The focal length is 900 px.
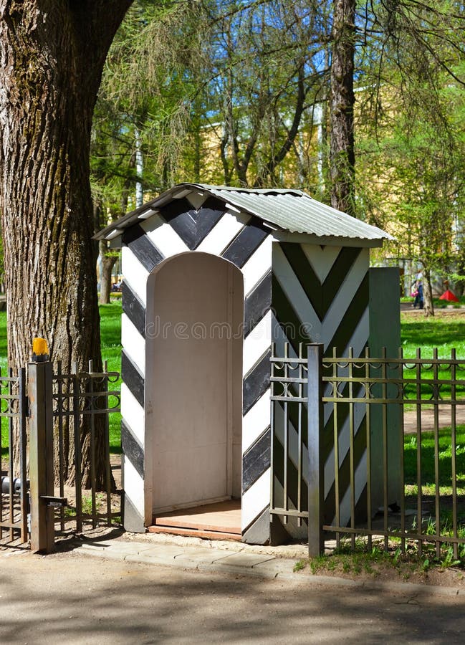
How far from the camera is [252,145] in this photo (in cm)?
1989

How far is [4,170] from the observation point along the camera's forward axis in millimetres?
7812

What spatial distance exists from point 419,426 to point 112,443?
6.66 meters

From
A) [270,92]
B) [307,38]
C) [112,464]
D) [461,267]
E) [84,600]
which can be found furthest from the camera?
[461,267]

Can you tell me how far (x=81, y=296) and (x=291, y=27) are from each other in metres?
8.15

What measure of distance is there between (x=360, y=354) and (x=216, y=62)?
34.4 ft

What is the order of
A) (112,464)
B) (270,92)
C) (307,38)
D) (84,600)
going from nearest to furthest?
1. (84,600)
2. (112,464)
3. (307,38)
4. (270,92)

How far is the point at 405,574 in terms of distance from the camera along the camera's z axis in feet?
18.5

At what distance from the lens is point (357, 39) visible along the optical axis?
46.0 feet

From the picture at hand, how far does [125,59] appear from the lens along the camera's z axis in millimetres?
16859

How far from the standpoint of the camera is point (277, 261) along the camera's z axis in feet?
20.8

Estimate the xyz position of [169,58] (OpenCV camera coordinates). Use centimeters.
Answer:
(-103, -433, 1478)

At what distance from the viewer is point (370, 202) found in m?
15.0

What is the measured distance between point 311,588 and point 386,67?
32.7 feet

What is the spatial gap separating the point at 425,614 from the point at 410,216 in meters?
21.8

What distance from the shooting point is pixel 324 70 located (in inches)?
664

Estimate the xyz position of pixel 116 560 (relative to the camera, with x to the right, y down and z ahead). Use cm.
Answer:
(-81, 165, 626)

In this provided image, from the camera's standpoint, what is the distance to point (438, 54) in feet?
43.5

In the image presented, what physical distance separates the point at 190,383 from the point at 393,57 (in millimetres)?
6312

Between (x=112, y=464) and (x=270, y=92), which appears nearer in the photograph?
(x=112, y=464)

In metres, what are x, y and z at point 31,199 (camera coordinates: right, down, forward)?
(-1.73, -1.06, 7.75)

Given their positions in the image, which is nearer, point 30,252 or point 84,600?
point 84,600

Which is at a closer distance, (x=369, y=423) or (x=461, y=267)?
(x=369, y=423)
